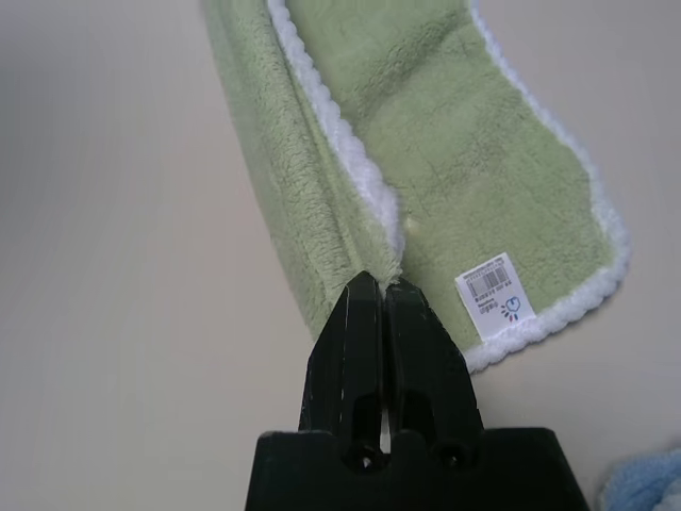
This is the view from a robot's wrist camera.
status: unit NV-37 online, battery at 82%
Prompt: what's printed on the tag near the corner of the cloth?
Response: it has a barcode, some small text and a little blue and orange logo.

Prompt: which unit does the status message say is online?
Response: NV-37

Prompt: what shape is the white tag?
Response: roughly rectangular

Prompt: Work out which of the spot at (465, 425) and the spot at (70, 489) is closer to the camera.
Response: The spot at (465, 425)

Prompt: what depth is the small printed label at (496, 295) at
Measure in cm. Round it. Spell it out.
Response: Seventeen centimetres

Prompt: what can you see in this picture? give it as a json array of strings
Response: ["green cloth with white edging", "white tag", "black gripper", "blue fuzzy item", "pale flat surface"]

